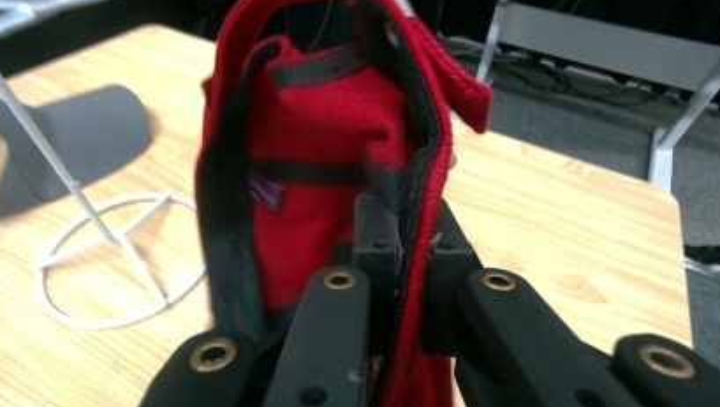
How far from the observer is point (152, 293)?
297mm

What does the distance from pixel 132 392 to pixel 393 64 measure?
26.6 cm

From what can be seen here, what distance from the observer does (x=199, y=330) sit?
279mm

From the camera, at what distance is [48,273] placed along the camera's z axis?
305mm

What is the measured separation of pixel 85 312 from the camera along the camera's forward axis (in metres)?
0.284

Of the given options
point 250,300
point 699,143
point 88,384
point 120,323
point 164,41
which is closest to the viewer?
point 250,300

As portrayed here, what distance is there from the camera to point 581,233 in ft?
1.196

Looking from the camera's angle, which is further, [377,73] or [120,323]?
[120,323]

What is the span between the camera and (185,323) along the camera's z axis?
282 mm

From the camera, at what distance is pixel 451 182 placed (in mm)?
407

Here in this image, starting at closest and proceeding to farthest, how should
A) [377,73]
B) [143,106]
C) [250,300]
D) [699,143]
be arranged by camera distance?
[377,73]
[250,300]
[143,106]
[699,143]

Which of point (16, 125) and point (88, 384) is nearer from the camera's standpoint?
point (88, 384)

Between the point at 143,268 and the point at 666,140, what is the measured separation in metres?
1.747

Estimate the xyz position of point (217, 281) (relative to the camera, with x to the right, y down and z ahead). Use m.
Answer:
(-0.054, 0.029, 0.144)

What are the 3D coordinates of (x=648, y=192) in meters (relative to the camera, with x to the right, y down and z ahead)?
(0.311, -0.011, 0.411)

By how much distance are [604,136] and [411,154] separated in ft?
5.781

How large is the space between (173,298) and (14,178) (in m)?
0.197

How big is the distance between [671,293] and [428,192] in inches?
13.88

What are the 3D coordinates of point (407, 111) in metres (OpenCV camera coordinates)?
(0.013, -0.026, 0.107)

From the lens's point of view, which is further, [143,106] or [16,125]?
[143,106]

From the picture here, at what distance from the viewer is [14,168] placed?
338 mm

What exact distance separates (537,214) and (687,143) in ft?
5.387

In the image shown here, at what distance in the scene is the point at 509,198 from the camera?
15.53 inches
